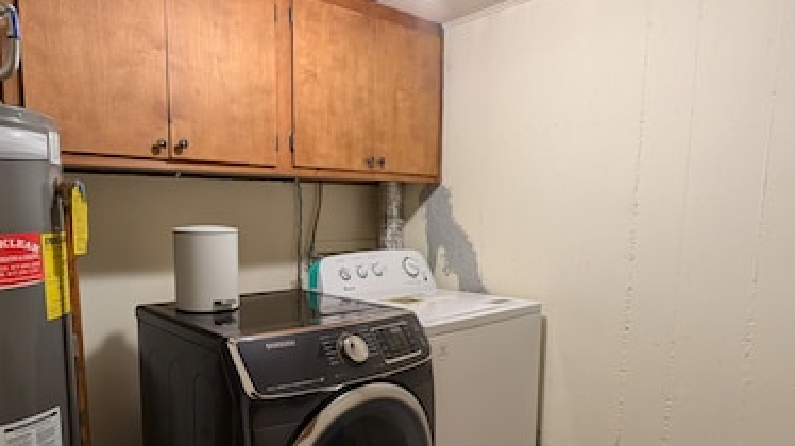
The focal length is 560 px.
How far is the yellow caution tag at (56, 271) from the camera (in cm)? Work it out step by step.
Endpoints: (52, 232), (59, 318)
True span: about 17.8 cm
Span in the image = sqrt((59 - 52)^2 + (318 - 232)^2) = 86 px
Depth = focal length * true span / span in the image = 560 * 17.8 / 86 = 115.9 cm
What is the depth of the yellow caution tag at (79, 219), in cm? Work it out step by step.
Endpoints: (78, 182), (82, 255)
True span: about 15.7 cm
Span in the image = sqrt((82 - 78)^2 + (255 - 182)^2) = 73 px
Depth = focal length * true span / span in the image = 560 * 15.7 / 73 = 120.4 cm
